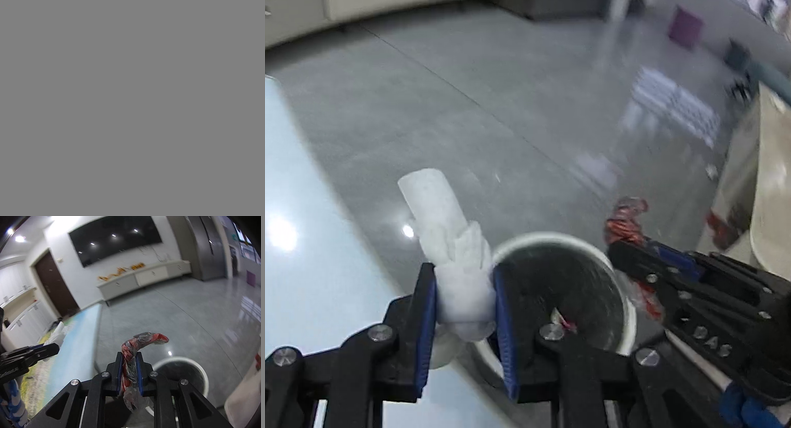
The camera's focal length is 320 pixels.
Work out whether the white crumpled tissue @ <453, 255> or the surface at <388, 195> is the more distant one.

The surface at <388, 195>.

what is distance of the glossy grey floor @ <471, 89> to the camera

Roughly 117.9 centimetres.

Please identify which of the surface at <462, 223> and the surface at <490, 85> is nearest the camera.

The surface at <462, 223>.

